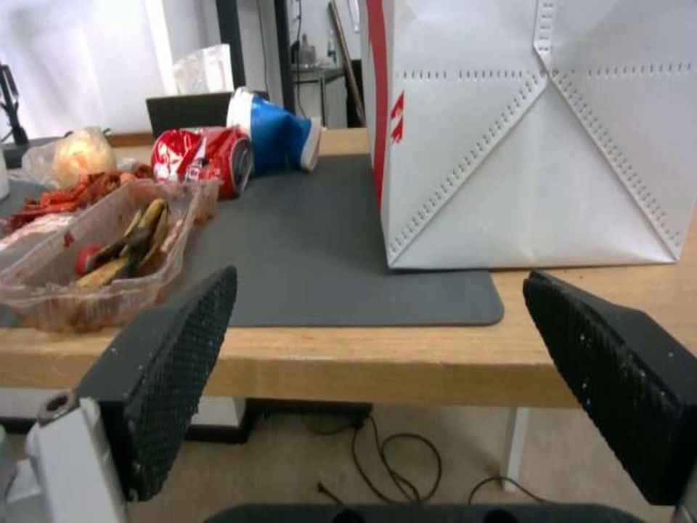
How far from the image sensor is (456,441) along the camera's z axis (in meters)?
1.101

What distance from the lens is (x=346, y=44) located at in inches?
97.63

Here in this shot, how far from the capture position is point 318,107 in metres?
1.811

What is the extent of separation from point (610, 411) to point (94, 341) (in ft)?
0.785

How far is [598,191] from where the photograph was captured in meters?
0.212

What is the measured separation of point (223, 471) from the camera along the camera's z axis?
1.063 metres

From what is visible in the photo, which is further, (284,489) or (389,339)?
(284,489)

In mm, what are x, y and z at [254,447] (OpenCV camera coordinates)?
(-297, 445, 1125)

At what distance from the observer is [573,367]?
3.77 inches

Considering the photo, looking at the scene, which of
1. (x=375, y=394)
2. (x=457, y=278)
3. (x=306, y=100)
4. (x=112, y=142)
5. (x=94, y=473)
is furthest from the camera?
(x=306, y=100)

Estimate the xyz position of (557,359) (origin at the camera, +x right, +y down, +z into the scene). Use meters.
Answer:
(0.063, 0.022, 0.104)

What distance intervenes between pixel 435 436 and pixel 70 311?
43.09 inches

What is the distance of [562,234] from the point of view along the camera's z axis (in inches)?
8.65

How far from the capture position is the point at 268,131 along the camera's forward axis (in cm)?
46.5

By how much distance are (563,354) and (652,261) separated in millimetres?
179

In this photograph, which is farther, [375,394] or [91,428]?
[375,394]

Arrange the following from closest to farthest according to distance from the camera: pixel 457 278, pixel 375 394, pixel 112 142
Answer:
pixel 375 394 < pixel 457 278 < pixel 112 142

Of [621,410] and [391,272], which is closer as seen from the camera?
[621,410]

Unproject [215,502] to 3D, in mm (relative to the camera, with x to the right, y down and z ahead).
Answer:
(-372, 512, 992)

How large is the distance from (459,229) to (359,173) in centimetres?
24.8

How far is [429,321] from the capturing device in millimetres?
193

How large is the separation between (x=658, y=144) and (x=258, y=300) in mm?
250

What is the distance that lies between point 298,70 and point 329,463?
4.609 ft
